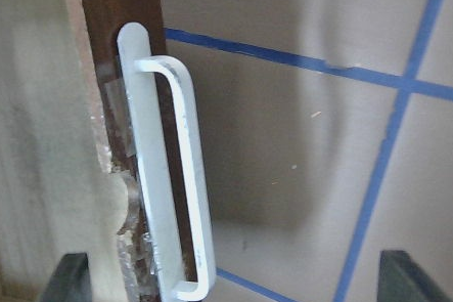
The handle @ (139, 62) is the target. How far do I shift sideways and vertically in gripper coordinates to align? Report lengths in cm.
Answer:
Go 4.8 centimeters left and 5.9 centimeters up.
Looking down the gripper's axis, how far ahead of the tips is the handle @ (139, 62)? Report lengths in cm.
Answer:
13.5 centimeters ahead.
